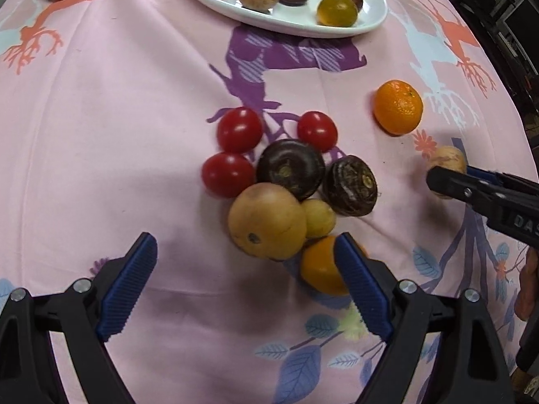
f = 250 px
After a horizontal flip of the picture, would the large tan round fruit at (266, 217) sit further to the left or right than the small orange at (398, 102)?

right

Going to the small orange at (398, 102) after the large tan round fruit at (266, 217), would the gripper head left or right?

right

